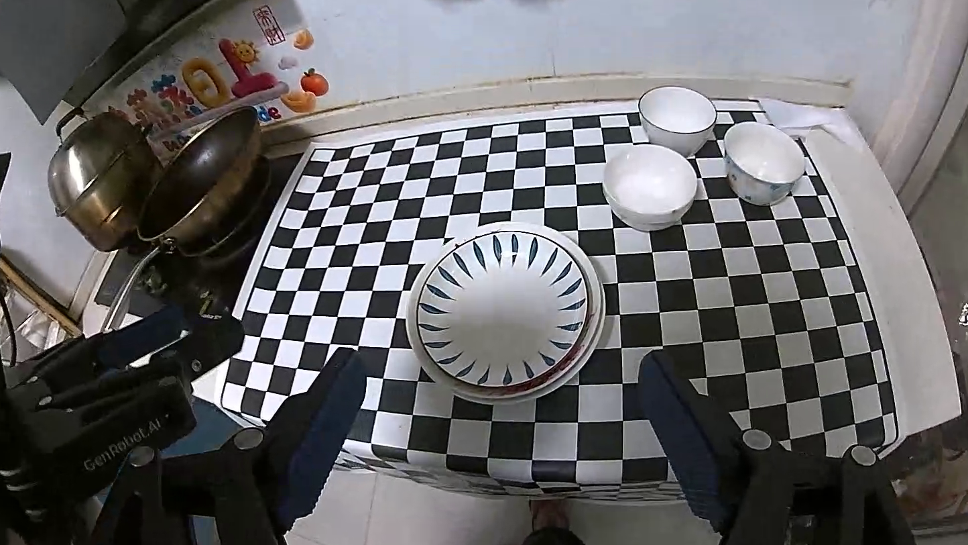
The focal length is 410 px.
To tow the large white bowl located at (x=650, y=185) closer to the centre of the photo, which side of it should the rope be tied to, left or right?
left
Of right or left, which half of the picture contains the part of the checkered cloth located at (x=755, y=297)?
right
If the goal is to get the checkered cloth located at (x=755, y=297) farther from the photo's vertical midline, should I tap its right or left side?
left
